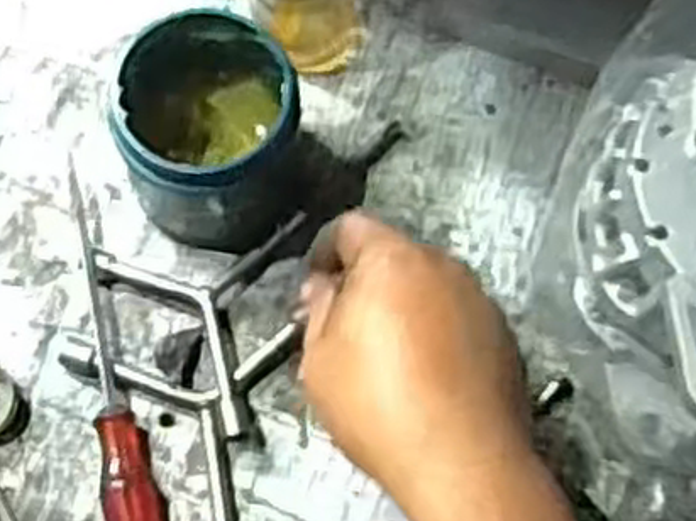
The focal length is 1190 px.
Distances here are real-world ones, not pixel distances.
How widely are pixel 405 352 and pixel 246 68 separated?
0.209m

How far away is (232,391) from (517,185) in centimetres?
18.9

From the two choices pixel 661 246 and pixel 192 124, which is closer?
pixel 661 246

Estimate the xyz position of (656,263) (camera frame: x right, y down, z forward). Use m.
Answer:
(0.123, 0.000, 0.500)

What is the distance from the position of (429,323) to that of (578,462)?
168mm

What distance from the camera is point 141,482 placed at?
57.4 centimetres

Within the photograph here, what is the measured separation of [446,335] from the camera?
0.476 m

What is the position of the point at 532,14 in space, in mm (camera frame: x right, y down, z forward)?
(101, -136, 660)

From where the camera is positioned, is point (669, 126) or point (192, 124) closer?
point (669, 126)

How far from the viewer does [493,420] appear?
1.515 ft

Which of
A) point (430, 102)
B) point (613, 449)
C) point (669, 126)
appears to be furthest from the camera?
point (430, 102)

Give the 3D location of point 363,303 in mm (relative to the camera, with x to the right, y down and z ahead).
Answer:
(6, 17, 488)

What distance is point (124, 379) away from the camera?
0.604m

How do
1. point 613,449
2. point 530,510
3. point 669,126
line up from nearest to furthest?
point 530,510 < point 669,126 < point 613,449

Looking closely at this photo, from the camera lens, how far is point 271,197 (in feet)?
1.993

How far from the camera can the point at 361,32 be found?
0.667m

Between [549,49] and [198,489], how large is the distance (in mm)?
302

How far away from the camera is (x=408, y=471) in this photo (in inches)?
17.89

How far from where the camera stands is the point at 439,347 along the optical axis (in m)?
0.472

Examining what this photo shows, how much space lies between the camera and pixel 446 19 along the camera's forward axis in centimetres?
66.9

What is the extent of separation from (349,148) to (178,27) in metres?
0.126

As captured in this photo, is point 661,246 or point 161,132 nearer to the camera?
point 661,246

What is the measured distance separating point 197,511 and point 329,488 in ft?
0.216
